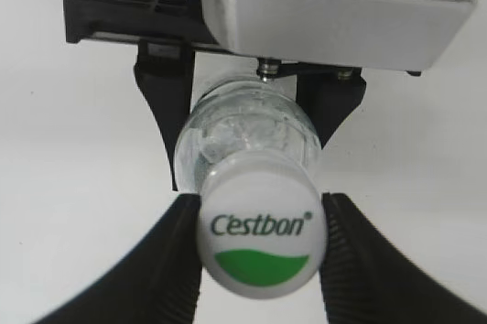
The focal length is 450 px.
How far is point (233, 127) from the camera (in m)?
0.170
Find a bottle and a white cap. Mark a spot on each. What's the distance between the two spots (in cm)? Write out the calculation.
Bottle: at (249, 241), depth ≈ 10.5 cm
White cap: at (261, 225), depth ≈ 10.5 cm
Offset in the image plane ≈ 0.5 cm
Depth offset = 10.5 − 10.5 = 0.0 cm
Distance = √(offset in the image plane² + depth offset²) = √(0.5² + 0.0²) = 0.5 cm
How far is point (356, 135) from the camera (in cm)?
29.0
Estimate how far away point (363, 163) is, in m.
0.292
